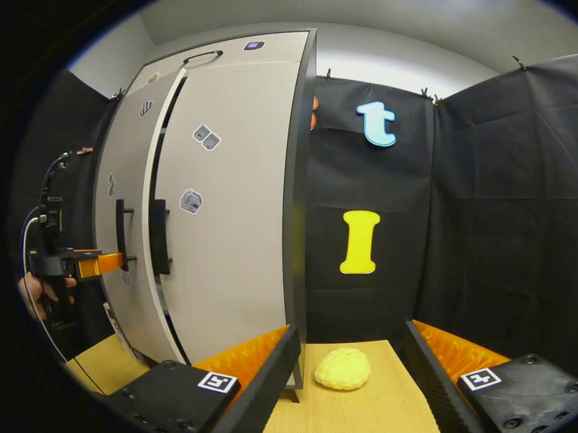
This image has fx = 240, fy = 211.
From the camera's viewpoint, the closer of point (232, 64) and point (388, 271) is point (232, 64).
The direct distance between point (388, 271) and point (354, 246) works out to 217 millimetres.
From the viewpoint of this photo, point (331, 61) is 975 millimetres away.
